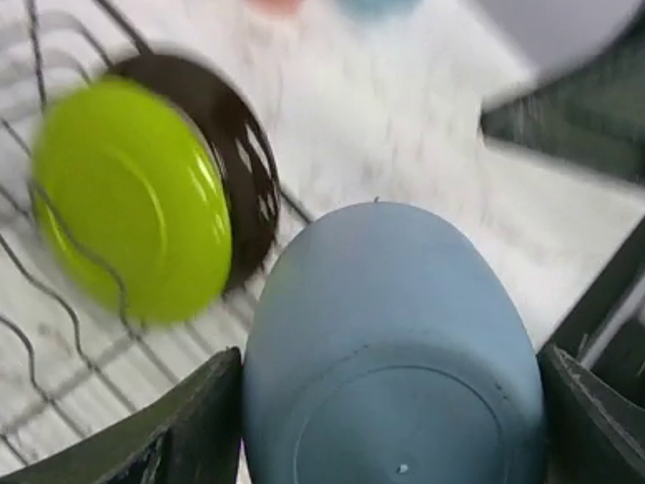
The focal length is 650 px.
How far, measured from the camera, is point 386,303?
114mm

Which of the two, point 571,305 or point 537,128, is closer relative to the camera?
point 537,128

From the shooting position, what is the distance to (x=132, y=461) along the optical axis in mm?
86

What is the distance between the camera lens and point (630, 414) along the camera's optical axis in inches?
3.76

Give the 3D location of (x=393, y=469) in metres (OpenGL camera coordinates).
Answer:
(0.012, -0.040, -0.111)

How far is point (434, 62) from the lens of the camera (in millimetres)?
660

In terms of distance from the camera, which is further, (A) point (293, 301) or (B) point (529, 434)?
(A) point (293, 301)

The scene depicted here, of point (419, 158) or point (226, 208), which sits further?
point (419, 158)

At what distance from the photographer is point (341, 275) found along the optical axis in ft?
0.424

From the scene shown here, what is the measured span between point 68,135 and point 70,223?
5.1 cm

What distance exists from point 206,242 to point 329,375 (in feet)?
0.890

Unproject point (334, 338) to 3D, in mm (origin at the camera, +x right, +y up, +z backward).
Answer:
(2, -16, -111)

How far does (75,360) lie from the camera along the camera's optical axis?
430mm

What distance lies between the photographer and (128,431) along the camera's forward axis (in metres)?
0.100

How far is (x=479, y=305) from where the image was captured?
120 mm

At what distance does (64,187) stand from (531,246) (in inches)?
15.72

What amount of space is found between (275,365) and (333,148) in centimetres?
46.4

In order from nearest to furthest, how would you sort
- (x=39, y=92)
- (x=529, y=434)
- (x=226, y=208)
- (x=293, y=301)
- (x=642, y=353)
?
(x=529, y=434), (x=293, y=301), (x=226, y=208), (x=39, y=92), (x=642, y=353)

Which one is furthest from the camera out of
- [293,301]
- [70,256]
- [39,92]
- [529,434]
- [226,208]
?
[39,92]

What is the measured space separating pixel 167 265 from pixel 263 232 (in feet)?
0.187

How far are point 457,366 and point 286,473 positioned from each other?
3.5cm

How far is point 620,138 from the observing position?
27.5 cm

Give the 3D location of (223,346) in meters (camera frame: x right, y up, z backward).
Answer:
(-0.068, -0.074, -0.463)
